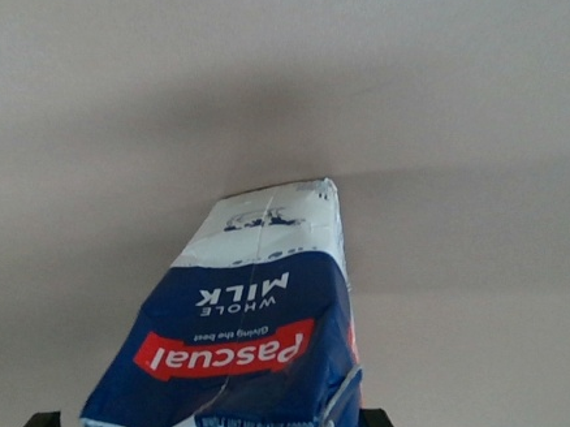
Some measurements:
The carton near (254, 337) lies at a distance from pixel (549, 164) of about 22.0 centimetres.
The distance from the camera to the carton near (254, 337) is 15.4 centimetres.
The distance from pixel (37, 408) to pixel (289, 225) is 29.4 centimetres.
From pixel (57, 290) to pixel (29, 81) it is 14.3 centimetres.
Depth-wise, pixel (37, 408) exceeds pixel (549, 164) by 8.9 centimetres.
The segment joining pixel (375, 102) and pixel (463, 374) has a length of 19.5 centimetres.
Pixel (57, 290) is at a depth of 34.2 centimetres.
The camera is separated from pixel (463, 374) by 34.7 centimetres.
